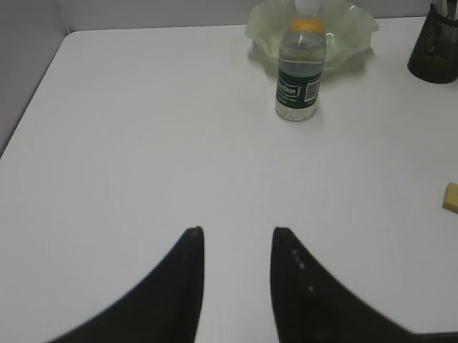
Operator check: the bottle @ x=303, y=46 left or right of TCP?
Right

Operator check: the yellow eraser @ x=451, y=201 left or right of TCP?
Right

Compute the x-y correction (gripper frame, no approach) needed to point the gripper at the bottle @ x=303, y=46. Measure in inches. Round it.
3 in right / 2 in up

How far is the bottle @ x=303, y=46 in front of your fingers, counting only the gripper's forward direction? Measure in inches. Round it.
Approx. 13 in

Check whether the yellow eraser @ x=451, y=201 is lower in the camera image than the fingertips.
No

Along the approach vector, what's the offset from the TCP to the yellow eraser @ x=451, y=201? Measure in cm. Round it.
Approx. 25 cm

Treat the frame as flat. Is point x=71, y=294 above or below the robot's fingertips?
Below

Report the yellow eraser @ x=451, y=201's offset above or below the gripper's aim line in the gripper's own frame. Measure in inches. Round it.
4 in down

